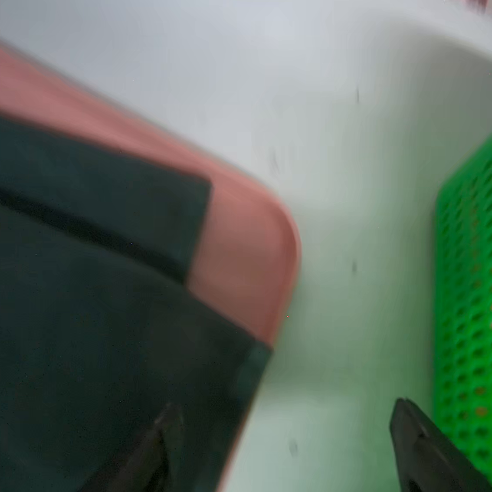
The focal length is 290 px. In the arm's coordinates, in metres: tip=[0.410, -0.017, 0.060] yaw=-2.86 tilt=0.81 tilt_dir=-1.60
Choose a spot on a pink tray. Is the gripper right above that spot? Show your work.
Pink tray: pixel (244, 269)
Where the gripper would land: (257, 390)
Offset right in the image ≈ -0.008 m
Offset up in the image ≈ 0.054 m
Image right, in the arm's axes = (cos(yaw), sin(yaw)) = (cos(-2.86), sin(-2.86)) = (-0.961, -0.278)
Image up, in the arm's axes = (-sin(yaw), cos(yaw)) = (0.278, -0.961)
Move = offset right · image right + offset up · image up = -0.008 · (-0.961, -0.278) + 0.054 · (0.278, -0.961) = (0.023, -0.050) m
New position = tip + move = (0.410, -0.017) + (0.023, -0.050) = (0.433, -0.067) m
Distance to move = √(0.023² + (-0.050)²) = 0.055 m
Lined up (within 0.02 m)? 0.055 ≥ 0.02, so no
